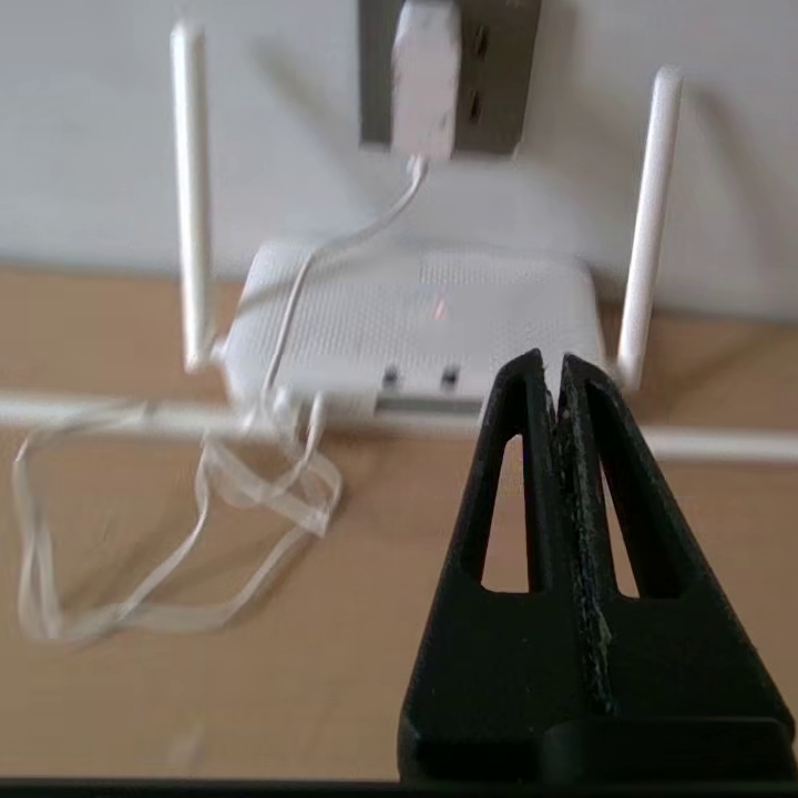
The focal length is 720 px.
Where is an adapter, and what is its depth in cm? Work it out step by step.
Location: (426, 74)
Opposite edges: (392, 79), (459, 80)
Apparent size = √((459 − 392)² + (80 − 79)²) = 67 px
Physical size ≈ 3.3 cm
Depth = focal length × physical size / apparent size = 720 × 3.3 / 67 = 35.5 cm
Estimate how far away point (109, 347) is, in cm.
44.6
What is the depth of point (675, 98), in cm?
37.0
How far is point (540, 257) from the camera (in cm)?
47.0
